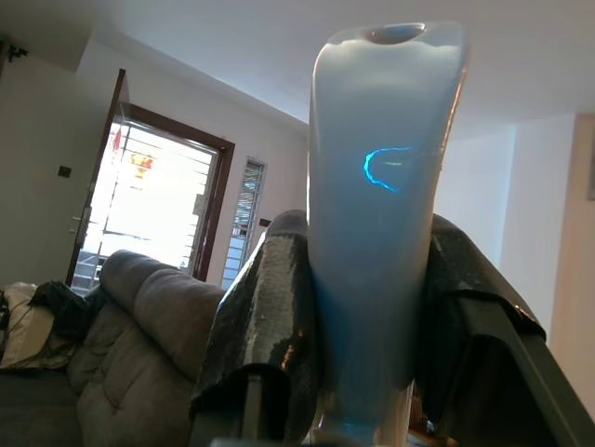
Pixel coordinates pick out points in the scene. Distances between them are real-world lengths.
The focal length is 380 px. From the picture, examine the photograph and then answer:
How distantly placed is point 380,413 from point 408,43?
6.8cm

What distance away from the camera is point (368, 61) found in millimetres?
68

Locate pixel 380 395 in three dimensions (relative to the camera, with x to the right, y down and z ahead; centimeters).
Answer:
(1.5, 3.3, 7.0)

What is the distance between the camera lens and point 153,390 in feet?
2.755

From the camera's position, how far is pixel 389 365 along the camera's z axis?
68mm

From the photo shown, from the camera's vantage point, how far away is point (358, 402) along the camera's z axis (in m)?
0.069

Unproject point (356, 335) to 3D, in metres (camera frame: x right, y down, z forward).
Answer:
(0.010, 0.020, 0.065)

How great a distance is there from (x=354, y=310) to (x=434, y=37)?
1.99 inches

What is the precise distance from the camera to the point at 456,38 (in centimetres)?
6.9

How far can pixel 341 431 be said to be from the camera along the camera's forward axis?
0.068m

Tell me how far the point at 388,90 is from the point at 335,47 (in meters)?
0.015

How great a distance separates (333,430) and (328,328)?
0.065 ft

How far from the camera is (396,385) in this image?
70mm

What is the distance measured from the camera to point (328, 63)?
70 millimetres

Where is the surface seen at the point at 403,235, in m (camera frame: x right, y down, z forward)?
(0.017, 0.003, 0.060)

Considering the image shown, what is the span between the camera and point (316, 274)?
0.065 meters
